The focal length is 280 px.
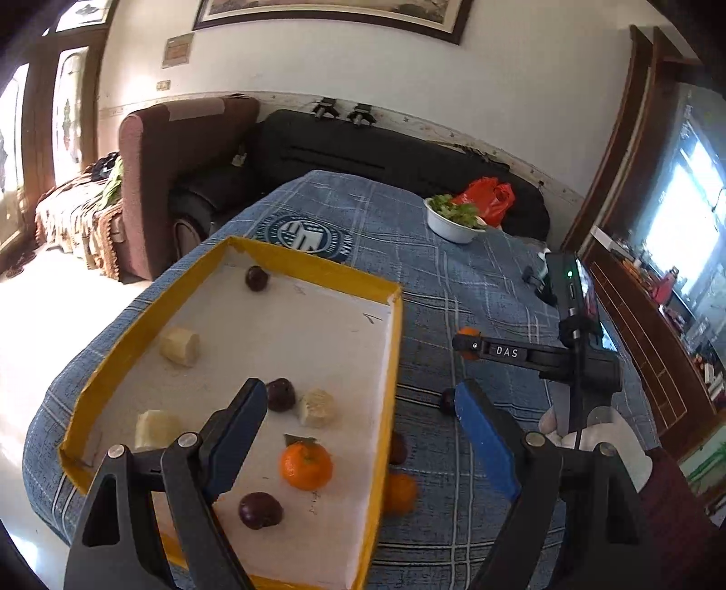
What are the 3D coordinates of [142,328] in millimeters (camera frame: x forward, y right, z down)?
(194, -198, 21)

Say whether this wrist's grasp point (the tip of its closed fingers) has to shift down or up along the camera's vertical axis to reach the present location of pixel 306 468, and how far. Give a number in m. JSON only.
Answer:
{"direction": "down", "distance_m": 0.073}

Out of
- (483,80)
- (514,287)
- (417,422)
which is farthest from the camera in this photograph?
(483,80)

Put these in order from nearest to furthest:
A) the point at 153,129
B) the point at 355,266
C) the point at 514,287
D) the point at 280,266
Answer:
the point at 280,266, the point at 355,266, the point at 514,287, the point at 153,129

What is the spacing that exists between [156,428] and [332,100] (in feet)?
5.902

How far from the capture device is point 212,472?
61 mm

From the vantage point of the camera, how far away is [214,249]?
295mm

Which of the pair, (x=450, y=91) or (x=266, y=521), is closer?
(x=266, y=521)

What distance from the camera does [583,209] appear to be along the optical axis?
1269 mm

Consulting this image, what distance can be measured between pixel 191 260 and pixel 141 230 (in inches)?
43.26

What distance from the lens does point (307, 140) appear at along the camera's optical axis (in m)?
1.343

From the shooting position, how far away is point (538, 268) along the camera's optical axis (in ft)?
1.979

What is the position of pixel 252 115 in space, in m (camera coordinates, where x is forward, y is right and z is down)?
(1.397, -0.707, -1.227)

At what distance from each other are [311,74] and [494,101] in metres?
1.146

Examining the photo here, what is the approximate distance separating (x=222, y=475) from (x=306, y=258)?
0.933 ft

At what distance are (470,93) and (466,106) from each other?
0.094 m

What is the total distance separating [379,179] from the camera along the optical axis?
1408 mm

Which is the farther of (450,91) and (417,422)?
(450,91)

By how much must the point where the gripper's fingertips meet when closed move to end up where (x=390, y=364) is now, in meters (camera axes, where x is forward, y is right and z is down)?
(0.118, 0.026, 0.019)

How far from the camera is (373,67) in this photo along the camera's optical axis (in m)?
1.225

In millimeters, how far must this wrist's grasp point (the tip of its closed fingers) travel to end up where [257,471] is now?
125

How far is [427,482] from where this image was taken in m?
0.198

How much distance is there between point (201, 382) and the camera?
210 millimetres

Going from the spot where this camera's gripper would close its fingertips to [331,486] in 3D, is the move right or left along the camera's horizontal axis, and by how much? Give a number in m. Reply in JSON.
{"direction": "left", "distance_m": 0.023}

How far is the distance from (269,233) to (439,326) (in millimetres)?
288

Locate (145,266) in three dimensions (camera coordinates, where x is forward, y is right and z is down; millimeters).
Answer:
(1129, -1133, -203)
